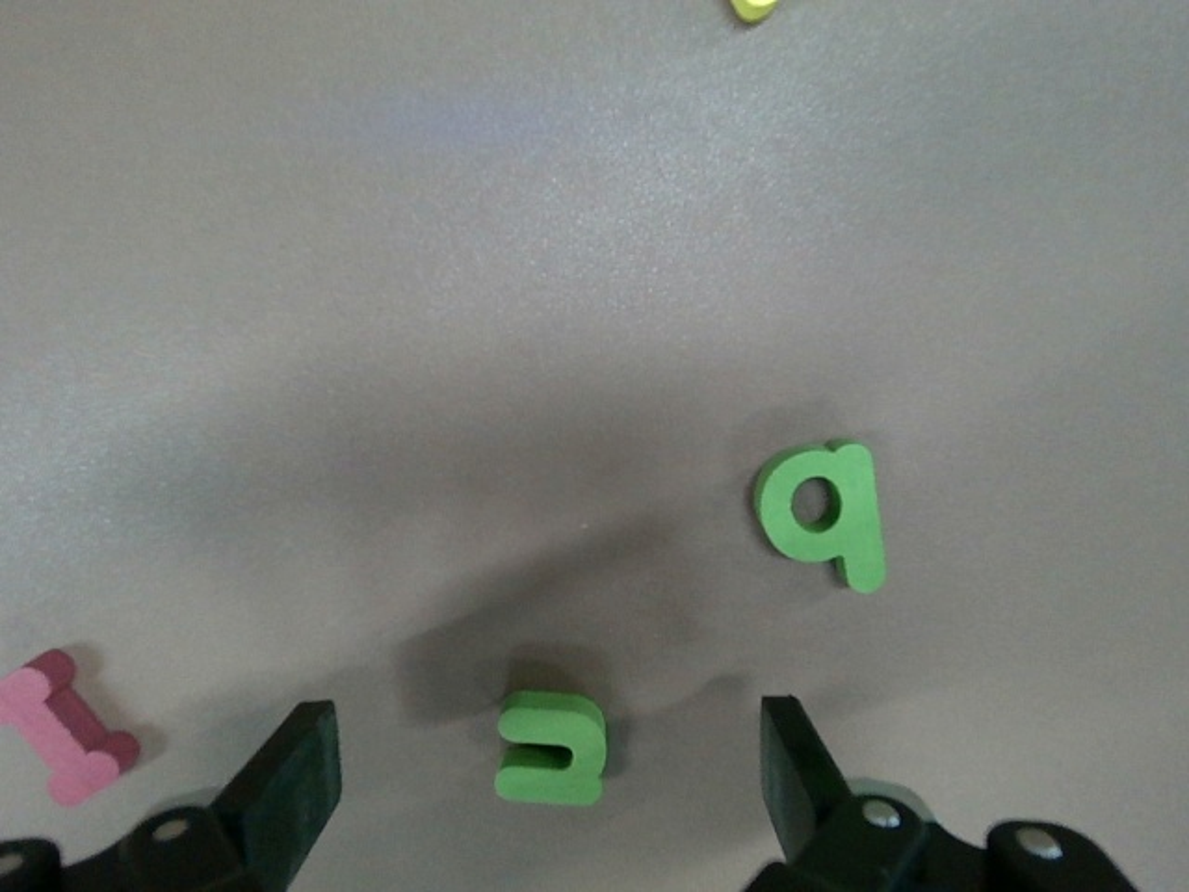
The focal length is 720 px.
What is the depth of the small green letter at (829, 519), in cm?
14.7
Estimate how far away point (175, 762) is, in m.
0.165
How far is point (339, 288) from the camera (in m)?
0.145
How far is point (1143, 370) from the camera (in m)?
0.150
